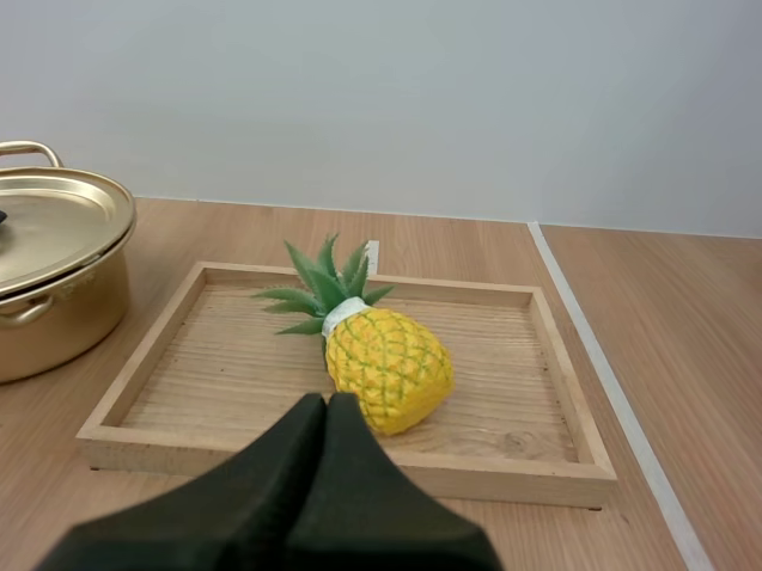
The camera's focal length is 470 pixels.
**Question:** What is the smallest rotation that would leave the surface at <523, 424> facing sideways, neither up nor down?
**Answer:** 89 deg

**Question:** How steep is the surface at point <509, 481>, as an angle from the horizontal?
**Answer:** 85 deg

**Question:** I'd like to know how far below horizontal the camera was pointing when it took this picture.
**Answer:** 35 deg

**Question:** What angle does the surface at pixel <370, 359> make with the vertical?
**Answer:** 51 deg

